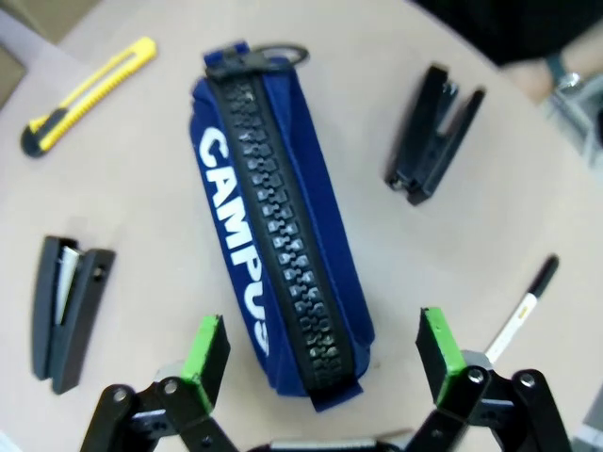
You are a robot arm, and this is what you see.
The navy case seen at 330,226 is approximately 8.3 centimeters in width.
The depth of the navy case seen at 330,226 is 22.0 centimeters.
